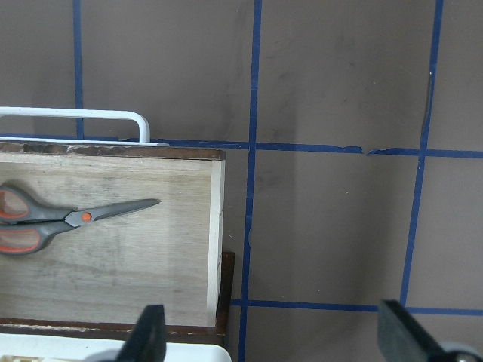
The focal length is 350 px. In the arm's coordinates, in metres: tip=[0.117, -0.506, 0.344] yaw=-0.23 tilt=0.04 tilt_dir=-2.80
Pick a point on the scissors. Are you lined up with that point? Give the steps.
Scissors: at (34, 222)
Spot straight below the gripper: (260, 194)
Error right in the image ~ -0.246 m
Error up in the image ~ -0.007 m
Image right, in the arm's axes = (cos(yaw), sin(yaw)) = (cos(-0.23), sin(-0.23)) = (0.974, -0.228)
Image up, in the arm's axes = (-sin(yaw), cos(yaw)) = (0.228, 0.974)
Move = error right * image right + error up * image up = -0.246 * (0.974, -0.228) + (-0.007) * (0.228, 0.974) = (-0.241, 0.049) m
Goal = tip + move = (0.117, -0.506) + (-0.241, 0.049) = (-0.124, -0.457) m
Length of the move = sqrt((-0.241)**2 + 0.049**2) = 0.246 m
Lined up (within 0.02 m)? 0.246 >= 0.02, so no
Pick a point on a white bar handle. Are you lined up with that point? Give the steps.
White bar handle: at (5, 111)
Spot straight below the gripper: (260, 194)
Error right in the image ~ -0.254 m
Error up in the image ~ 0.111 m
Image right, in the arm's axes = (cos(yaw), sin(yaw)) = (cos(-0.23), sin(-0.23)) = (0.974, -0.228)
Image up, in the arm's axes = (-sin(yaw), cos(yaw)) = (0.228, 0.974)
Move = error right * image right + error up * image up = -0.254 * (0.974, -0.228) + 0.111 * (0.228, 0.974) = (-0.222, 0.166) m
Goal = tip + move = (0.117, -0.506) + (-0.222, 0.166) = (-0.105, -0.340) m
Length of the move = sqrt((-0.222)**2 + 0.166**2) = 0.277 m
Lined up (within 0.02 m)? 0.277 >= 0.02, so no
